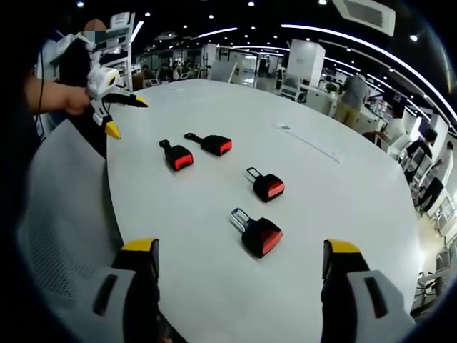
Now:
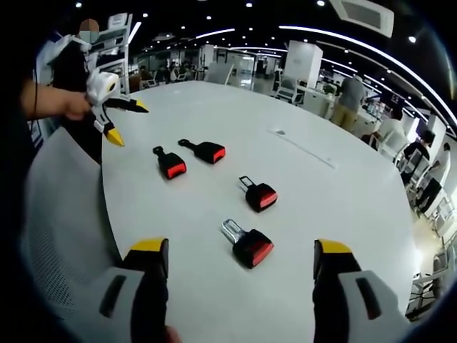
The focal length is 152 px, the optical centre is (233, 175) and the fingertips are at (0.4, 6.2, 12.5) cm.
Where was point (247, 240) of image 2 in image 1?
[256, 228]
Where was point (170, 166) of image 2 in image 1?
[177, 157]
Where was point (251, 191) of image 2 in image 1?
[259, 182]
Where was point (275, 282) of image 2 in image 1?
[285, 272]
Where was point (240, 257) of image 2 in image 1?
[250, 246]
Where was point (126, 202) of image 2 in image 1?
[131, 193]
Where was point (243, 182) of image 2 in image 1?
[250, 173]
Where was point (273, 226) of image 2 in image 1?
[282, 215]
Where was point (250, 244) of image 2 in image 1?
[259, 232]
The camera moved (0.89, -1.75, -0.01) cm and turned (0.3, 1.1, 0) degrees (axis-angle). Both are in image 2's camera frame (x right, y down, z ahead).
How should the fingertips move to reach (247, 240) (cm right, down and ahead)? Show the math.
Same point in image 1: (256, 228)
Lens distortion: too large to triangulate
Estimated depth ≈ 20.6 cm
Right of the camera ≈ 2.0 cm
Down from the camera ≈ 9.5 cm
Offset = (right, down, depth) - fingertips = (2.0, 9.5, 20.6) - (0.4, 6.2, 12.5) = (1.6, 3.3, 8.1) cm
Between the fingers? no
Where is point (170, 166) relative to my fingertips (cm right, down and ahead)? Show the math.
Same point in image 1: (177, 157)
Lens distortion: small
Without the rotation = (177, 157) rotated by (-0.3, -1.1, 0) degrees = (174, 158)
Parallax in y = 158 - 166 = -8 px, too small to triangulate
Estimated depth ≈ 30.3 cm
Right of the camera ≈ -13.5 cm
Down from the camera ≈ -1.9 cm
Offset = (right, down, depth) - fingertips = (-13.5, -1.9, 30.3) - (0.4, 6.2, 12.5) = (-13.9, -8.1, 17.8) cm
Between the fingers? no
